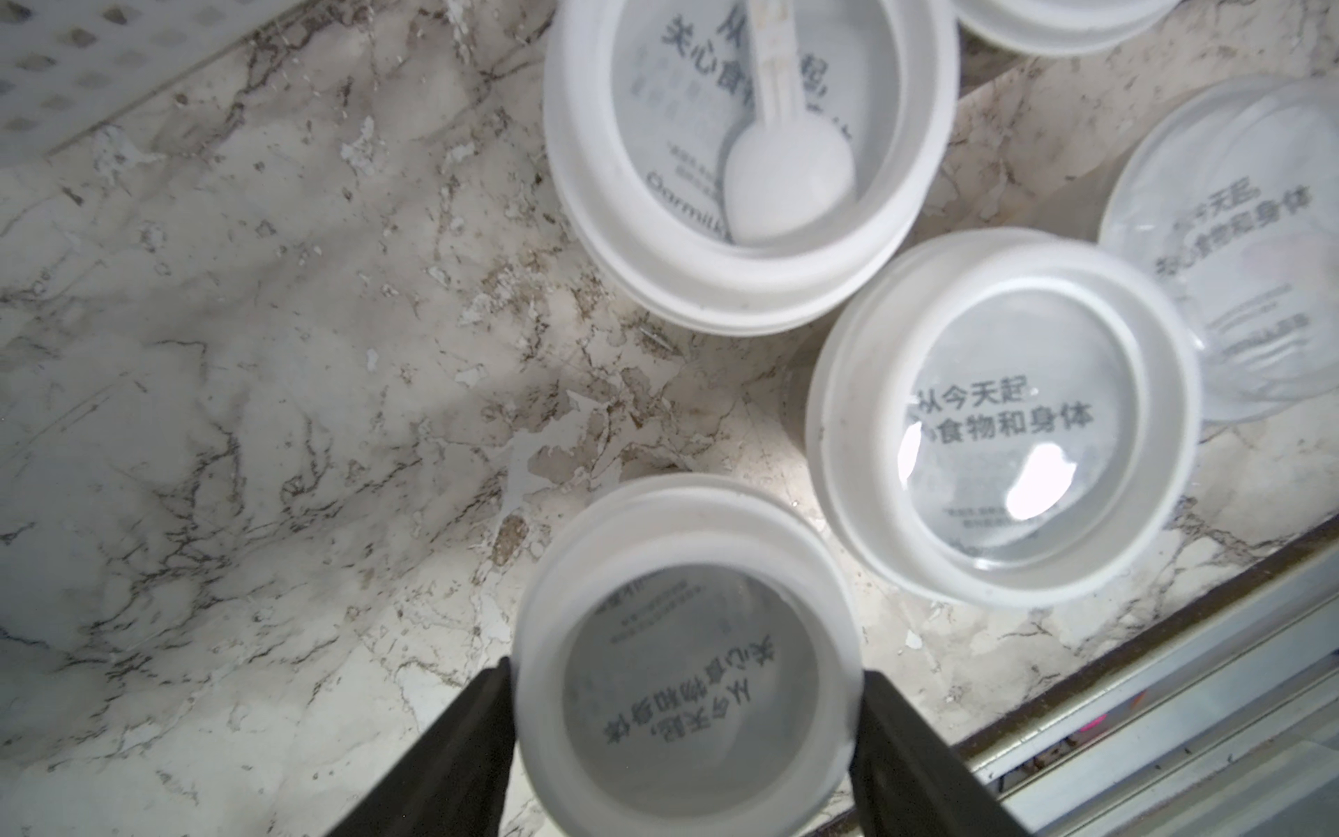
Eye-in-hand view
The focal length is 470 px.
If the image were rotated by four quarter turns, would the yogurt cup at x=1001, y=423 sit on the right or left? right
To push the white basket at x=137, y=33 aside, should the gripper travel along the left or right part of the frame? left
